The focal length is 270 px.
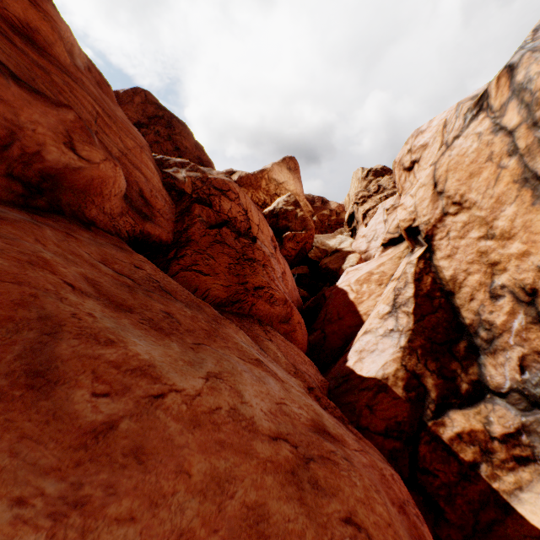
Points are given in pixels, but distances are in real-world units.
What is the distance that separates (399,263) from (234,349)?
50.7 ft

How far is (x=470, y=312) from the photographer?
12203mm

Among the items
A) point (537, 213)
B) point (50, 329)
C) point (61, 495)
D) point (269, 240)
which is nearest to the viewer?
point (61, 495)

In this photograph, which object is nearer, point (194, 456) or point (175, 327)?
point (194, 456)

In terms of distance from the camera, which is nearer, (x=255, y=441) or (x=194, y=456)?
(x=194, y=456)

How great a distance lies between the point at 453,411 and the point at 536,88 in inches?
490

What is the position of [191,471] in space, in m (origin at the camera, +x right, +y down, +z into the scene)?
(-1.10, 2.83, 3.80)

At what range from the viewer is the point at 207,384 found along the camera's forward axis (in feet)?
17.1

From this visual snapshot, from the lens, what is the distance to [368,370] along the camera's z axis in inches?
497

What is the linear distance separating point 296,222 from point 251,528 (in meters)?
39.7

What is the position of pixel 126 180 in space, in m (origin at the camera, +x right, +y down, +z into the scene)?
(-7.46, -4.69, 14.09)

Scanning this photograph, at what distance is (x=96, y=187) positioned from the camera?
10.7 m

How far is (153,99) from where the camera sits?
3822 centimetres

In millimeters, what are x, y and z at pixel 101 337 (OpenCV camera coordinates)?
(-2949, 1175, 4730)

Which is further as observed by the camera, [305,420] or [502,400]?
[502,400]

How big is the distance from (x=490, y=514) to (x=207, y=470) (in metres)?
10.9

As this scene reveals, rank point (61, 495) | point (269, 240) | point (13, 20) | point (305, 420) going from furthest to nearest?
point (269, 240), point (13, 20), point (305, 420), point (61, 495)

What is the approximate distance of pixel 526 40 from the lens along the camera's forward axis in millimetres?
10883

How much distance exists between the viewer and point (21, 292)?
462 cm

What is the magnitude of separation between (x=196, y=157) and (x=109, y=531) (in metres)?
38.6

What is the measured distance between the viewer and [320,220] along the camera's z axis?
59.0 meters

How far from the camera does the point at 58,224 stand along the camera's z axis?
27.5 ft

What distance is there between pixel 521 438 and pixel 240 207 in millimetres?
20287
